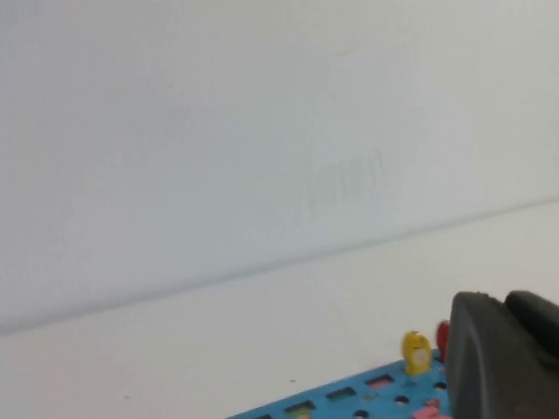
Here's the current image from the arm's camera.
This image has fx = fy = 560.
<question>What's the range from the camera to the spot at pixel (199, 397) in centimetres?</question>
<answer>approximately 53.2 cm</answer>
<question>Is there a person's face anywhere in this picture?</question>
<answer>No, there is no face in view.</answer>
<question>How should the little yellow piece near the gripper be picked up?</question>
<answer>Grip it gently by its sides and lift straight up, taking care not to bump the red piece close behind it.</answer>
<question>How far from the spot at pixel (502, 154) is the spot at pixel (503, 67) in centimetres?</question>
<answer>approximately 14.1 cm</answer>
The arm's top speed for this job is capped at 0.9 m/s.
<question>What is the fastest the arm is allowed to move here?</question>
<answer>0.9 m/s</answer>
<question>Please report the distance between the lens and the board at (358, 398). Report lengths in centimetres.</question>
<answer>approximately 48.4 cm</answer>
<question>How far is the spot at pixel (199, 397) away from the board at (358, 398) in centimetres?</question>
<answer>approximately 15.2 cm</answer>
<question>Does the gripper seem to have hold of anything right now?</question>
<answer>Nothing that can be clearly seen</answer>
